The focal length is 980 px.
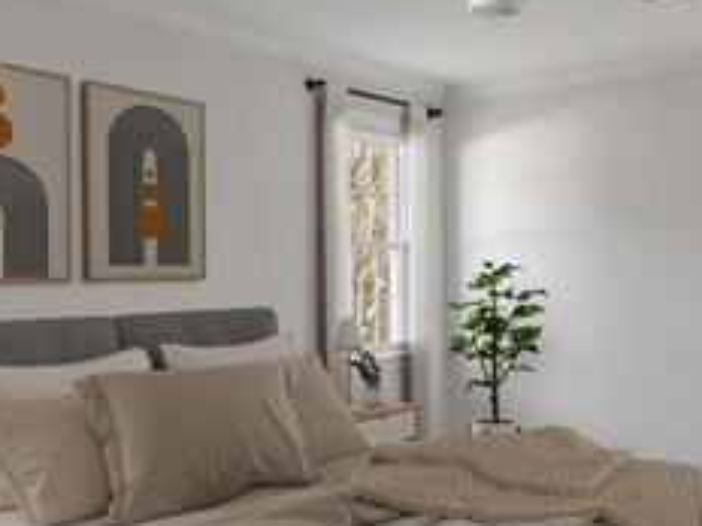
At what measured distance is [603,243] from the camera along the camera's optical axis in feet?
19.3

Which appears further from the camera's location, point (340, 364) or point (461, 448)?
point (340, 364)

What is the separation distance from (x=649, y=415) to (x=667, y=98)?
188 cm

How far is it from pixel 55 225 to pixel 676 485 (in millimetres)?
2730

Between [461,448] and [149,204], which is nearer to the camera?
[461,448]

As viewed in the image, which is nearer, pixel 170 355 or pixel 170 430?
pixel 170 430

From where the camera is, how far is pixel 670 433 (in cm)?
560

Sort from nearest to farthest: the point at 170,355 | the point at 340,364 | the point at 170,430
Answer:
the point at 170,430 < the point at 170,355 < the point at 340,364

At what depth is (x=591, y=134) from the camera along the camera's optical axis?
19.3 feet

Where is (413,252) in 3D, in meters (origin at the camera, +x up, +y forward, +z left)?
(0.07, 6.26, -0.41)

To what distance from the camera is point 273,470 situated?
3.49 metres

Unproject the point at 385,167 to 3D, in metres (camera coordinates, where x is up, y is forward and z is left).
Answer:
(0.60, 6.27, -0.24)

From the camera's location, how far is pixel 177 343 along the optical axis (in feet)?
14.7

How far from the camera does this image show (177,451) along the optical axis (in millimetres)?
3299

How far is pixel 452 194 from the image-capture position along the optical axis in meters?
6.58

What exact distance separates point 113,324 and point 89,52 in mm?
1205

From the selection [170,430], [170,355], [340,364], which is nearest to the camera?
[170,430]

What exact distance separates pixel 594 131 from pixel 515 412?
1877 millimetres

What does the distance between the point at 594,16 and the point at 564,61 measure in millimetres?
1002

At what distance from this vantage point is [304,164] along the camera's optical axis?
5.51 meters

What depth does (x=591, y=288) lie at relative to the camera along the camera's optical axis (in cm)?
594

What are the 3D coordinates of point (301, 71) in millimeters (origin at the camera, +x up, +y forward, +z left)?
(1062, 5516, 255)

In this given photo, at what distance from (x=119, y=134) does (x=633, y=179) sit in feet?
9.68
